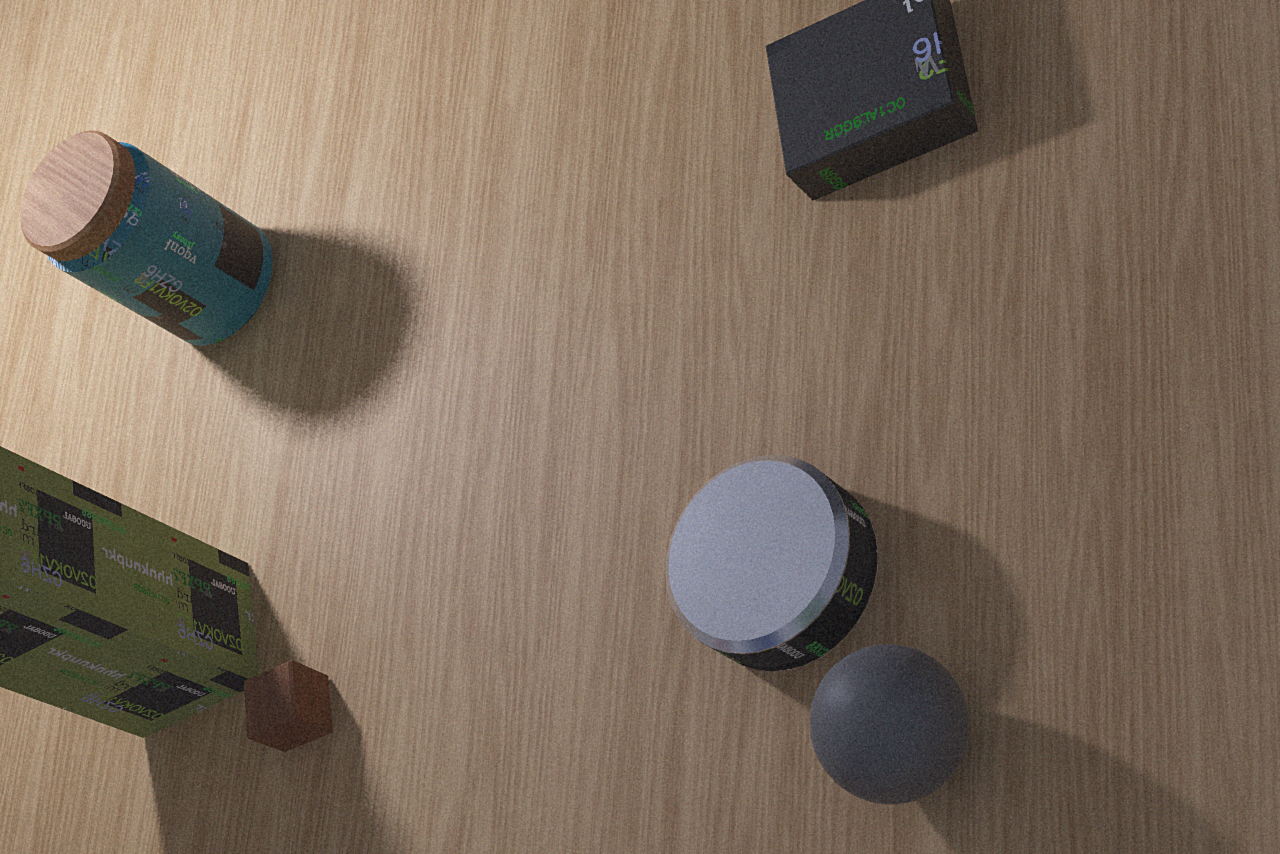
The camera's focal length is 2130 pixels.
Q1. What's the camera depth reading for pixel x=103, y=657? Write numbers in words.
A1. Ninety-eight centimetres.

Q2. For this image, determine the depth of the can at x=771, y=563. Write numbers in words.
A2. Eighty-six centimetres.

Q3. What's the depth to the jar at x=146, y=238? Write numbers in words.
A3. One hundred six centimetres.

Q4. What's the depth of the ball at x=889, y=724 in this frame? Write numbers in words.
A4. Seventy-eight centimetres.

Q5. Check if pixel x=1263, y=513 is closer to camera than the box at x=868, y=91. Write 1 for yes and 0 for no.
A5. 1

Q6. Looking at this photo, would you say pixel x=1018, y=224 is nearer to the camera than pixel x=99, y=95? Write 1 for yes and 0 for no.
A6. 1

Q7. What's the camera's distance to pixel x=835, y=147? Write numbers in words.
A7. Ninety-three centimetres.

